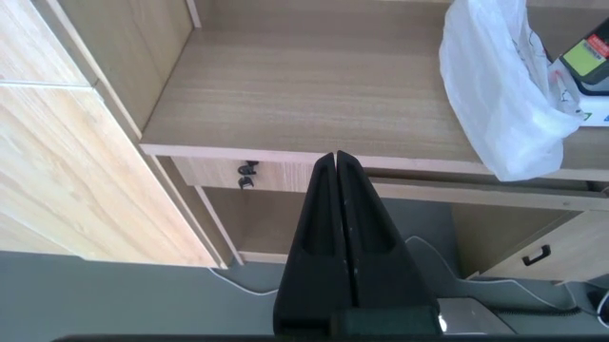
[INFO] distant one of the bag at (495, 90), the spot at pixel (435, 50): spot at pixel (435, 50)
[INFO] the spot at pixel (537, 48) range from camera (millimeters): 545
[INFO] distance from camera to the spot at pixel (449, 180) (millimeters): 575
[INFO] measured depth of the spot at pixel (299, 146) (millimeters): 494
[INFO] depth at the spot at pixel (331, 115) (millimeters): 531
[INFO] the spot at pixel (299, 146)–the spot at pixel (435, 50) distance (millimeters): 378
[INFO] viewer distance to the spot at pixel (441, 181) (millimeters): 575
